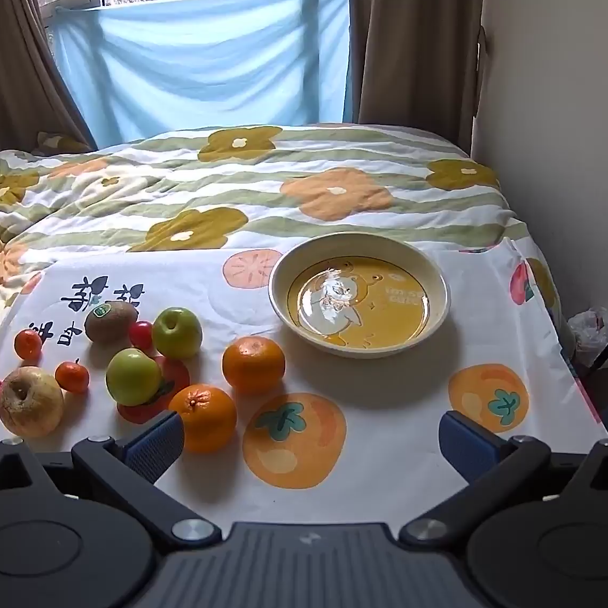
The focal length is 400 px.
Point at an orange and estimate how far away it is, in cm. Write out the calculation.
Position in the image: (206, 410)
Endpoints: (193, 385), (218, 448)
Size in pixels = sqrt((218 - 193)^2 + (448 - 385)^2) = 68 px
Actual size: about 5.6 cm
Distance from the camera = focal length * actual size / size in pixels = 400 * 5.6 / 68 = 32.9 cm
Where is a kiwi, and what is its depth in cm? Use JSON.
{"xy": [108, 320], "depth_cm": 39.8}
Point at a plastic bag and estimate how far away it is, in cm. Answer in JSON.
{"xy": [595, 325], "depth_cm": 75.8}
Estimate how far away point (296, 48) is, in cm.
136.0
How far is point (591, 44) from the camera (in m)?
0.610
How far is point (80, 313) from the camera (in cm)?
45.1
